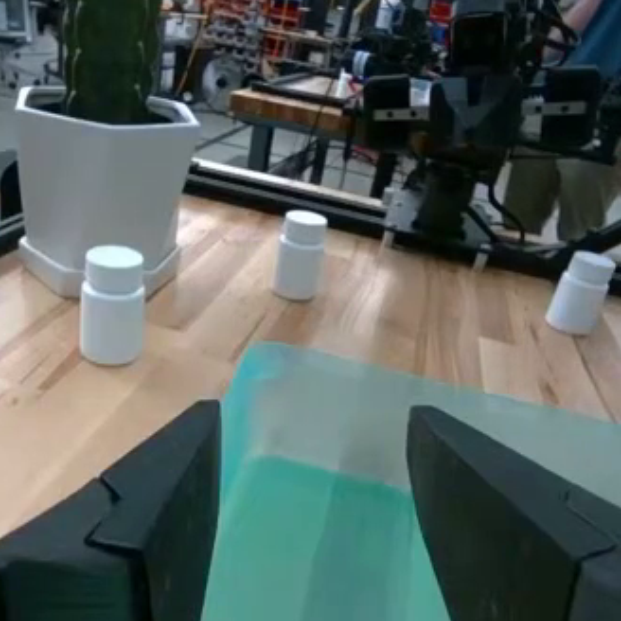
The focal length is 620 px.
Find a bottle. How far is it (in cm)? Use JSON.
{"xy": [114, 286], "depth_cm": 38.7}
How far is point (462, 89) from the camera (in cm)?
49.8
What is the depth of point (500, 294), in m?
0.64
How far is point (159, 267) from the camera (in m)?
0.51
